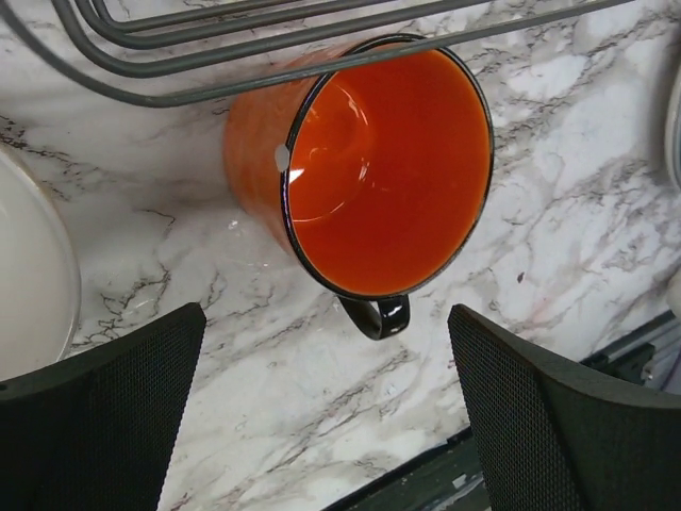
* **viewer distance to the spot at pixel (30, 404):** 69 mm
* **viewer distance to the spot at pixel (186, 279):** 204 mm
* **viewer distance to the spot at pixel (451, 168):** 168 mm
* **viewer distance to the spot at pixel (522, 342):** 106 mm
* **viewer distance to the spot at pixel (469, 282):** 310 mm
